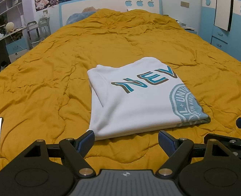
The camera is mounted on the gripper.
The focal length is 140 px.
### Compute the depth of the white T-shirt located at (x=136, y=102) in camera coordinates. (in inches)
10.6 inches

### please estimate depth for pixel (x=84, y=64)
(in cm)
53.3 centimetres

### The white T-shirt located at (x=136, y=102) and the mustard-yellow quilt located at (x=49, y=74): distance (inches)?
16.0 inches

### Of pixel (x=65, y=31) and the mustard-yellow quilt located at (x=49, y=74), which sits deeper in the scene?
Pixel (x=65, y=31)

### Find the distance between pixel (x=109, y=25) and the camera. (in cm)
133.2 centimetres

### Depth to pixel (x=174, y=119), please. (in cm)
23.4 centimetres

